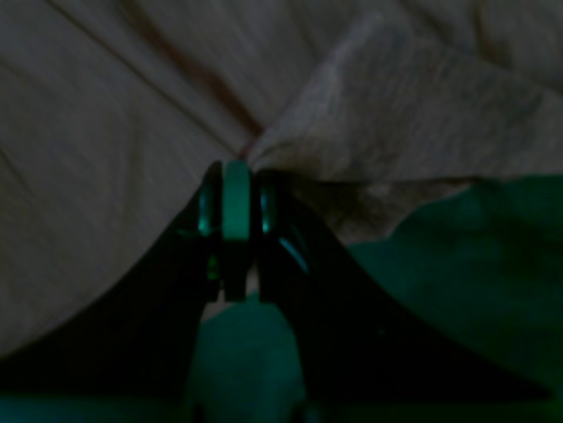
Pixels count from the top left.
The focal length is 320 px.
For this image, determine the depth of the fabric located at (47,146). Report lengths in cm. The distance between the camera and the fabric located at (47,146) comes out to 15.4 centimeters.
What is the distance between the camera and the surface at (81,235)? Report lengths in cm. The surface at (81,235) appears at a camera distance of 17.3 centimeters.
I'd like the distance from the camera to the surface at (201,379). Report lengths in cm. From the viewpoint of this photo, the surface at (201,379) is 20.4 centimeters away.
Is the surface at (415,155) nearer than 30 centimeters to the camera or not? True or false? True
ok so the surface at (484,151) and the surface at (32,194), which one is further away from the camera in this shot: In this photo, of the surface at (484,151) and the surface at (32,194), the more distant one is the surface at (32,194).
